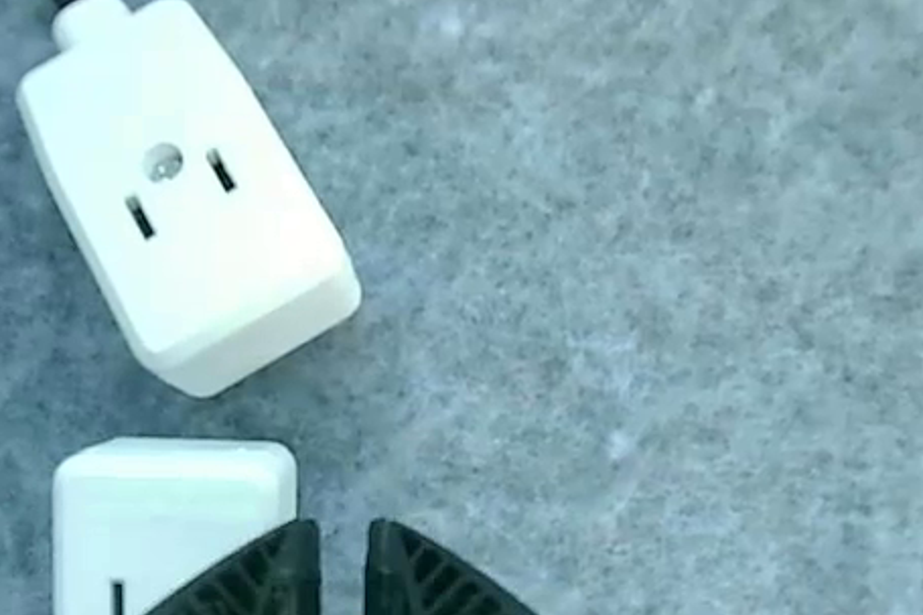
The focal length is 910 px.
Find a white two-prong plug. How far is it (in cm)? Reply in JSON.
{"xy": [209, 242], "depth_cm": 12.1}
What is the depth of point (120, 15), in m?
0.135
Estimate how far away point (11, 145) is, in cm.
14.7
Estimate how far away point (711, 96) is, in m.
0.146
